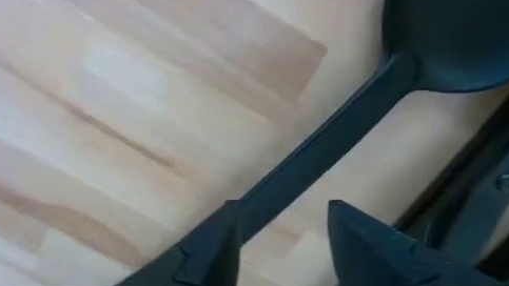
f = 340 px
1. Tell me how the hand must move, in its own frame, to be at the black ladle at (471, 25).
Right 7.1 centimetres, up 5.8 centimetres and forward 4.5 centimetres.
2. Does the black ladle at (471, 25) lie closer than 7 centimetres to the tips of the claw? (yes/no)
No.
